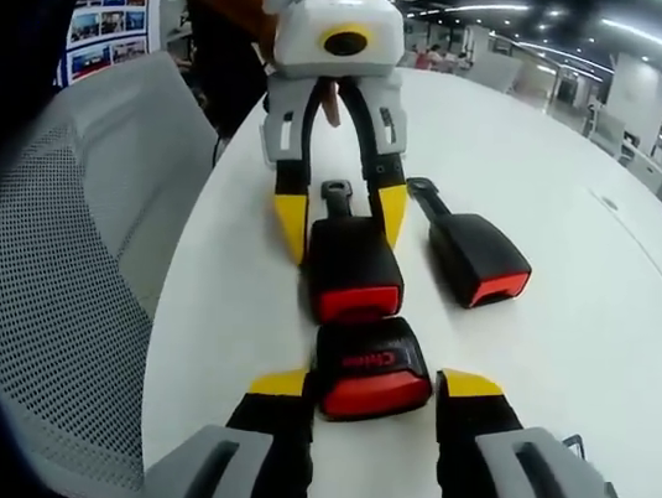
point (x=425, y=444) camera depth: 0.095 meters
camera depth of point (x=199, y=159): 0.329 meters
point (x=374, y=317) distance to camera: 0.134 meters
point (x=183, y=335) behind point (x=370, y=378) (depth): 0.045 meters
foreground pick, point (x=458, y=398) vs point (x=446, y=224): point (x=458, y=398)
